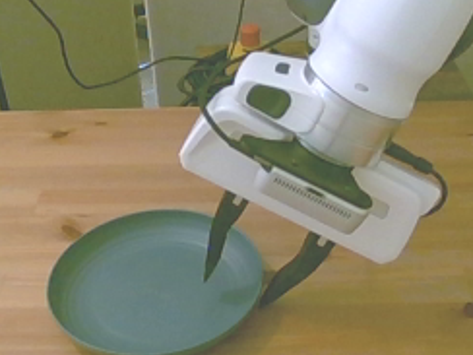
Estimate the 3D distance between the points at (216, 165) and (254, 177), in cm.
3.2
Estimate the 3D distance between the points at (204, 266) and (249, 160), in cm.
11.6
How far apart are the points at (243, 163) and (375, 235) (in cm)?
12.2
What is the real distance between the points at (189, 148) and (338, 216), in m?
0.132
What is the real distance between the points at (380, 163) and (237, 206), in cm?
12.2
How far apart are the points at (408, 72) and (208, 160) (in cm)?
17.1
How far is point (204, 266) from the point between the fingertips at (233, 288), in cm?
3.9
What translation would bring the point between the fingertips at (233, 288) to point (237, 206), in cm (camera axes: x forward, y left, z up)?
-5.1, -0.3, 7.6
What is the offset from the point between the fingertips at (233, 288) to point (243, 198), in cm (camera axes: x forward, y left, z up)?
-5.5, -0.8, 8.2
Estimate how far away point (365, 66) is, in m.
0.533
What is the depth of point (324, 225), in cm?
61.9
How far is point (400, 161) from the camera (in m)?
0.598
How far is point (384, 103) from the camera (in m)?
0.543
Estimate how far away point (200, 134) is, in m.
0.593
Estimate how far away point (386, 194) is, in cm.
59.9
